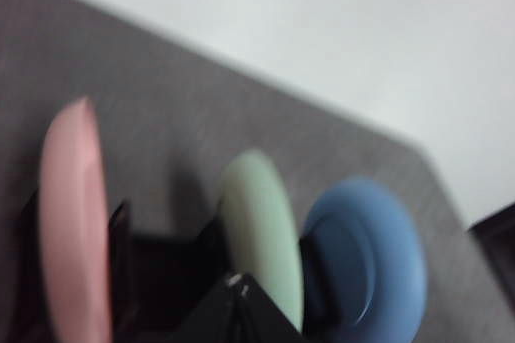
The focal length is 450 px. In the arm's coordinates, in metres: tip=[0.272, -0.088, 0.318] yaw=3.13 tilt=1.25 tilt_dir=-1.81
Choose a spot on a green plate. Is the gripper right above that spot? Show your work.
Green plate: at (254, 209)
Going straight down, the gripper lands: below the picture
Error right in the picture: about 0.098 m
Error up in the picture: about 0.178 m
Picture right, in the arm's axes = (cos(yaw), sin(yaw)) = (cos(3.13), sin(3.13)) = (-1.000, 0.012)
Picture up, in the arm's axes = (-sin(yaw), cos(yaw)) = (-0.012, -1.000)
Move = error right * picture right + error up * picture up = 0.098 * (-1.000, 0.012) + 0.178 * (-0.012, -1.000) = (-0.100, -0.177) m
Target = tip + move = (0.272, -0.088) + (-0.100, -0.177) = (0.172, -0.265) m
Length of the move = sqrt((-0.100)^2 + (-0.177)^2) = 0.203 m
Lined up (within 0.02 m)? 0.203 >= 0.02, so no
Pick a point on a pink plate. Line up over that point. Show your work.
Pink plate: at (72, 202)
Going straight down, the gripper lands: below the picture
Error right in the picture: about -0.035 m
Error up in the picture: about 0.102 m
Picture right, in the arm's axes = (cos(yaw), sin(yaw)) = (cos(3.13), sin(3.13)) = (-1.000, 0.012)
Picture up, in the arm's axes = (-sin(yaw), cos(yaw)) = (-0.012, -1.000)
Move = error right * picture right + error up * picture up = -0.035 * (-1.000, 0.012) + 0.102 * (-0.012, -1.000) = (0.034, -0.102) m
Target = tip + move = (0.272, -0.088) + (0.034, -0.102) = (0.306, -0.190) m
Length of the move = sqrt(0.034^2 + (-0.102)^2) = 0.108 m
Lined up before moving (within 0.02 m)? 0.108 >= 0.02, so no
